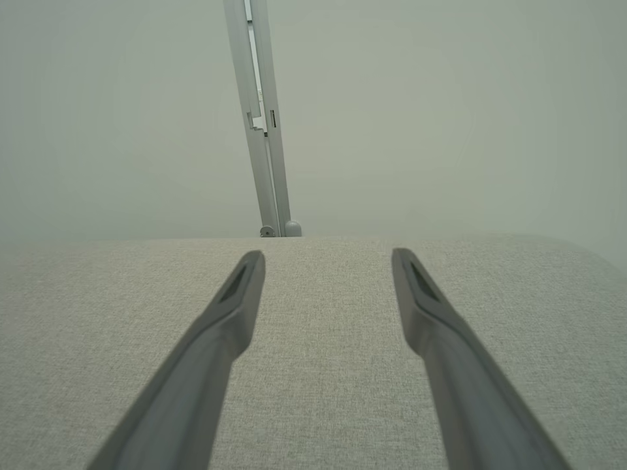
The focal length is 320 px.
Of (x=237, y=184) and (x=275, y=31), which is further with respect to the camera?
(x=237, y=184)

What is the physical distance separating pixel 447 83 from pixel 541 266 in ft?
1.340

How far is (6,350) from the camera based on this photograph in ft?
0.971

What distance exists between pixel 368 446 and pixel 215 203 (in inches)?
26.39

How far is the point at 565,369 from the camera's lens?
0.242 meters

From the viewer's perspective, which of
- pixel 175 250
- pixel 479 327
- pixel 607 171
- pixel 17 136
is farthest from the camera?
pixel 17 136

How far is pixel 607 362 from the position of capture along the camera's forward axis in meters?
0.245

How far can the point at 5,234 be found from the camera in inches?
34.92

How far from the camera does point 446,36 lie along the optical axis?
579 mm

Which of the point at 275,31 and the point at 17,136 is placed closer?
the point at 275,31

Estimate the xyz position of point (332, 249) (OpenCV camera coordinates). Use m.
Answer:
(0.026, 0.020, 0.433)

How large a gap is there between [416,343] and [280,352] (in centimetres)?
20.7

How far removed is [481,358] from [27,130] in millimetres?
1005

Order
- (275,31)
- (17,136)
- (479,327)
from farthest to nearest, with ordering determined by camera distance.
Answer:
1. (17,136)
2. (275,31)
3. (479,327)

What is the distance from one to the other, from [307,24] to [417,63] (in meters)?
0.219

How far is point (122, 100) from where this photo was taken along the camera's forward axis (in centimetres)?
68.3

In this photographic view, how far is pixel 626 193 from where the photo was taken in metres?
0.674

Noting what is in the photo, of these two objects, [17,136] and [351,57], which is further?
[17,136]

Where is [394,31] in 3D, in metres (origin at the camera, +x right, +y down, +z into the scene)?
(0.150, -0.374, 0.584)

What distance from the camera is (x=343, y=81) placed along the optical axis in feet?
2.078

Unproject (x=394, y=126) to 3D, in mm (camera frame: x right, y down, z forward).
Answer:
(169, -223, 664)

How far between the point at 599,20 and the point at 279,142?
63.0 cm

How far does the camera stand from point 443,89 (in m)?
0.621
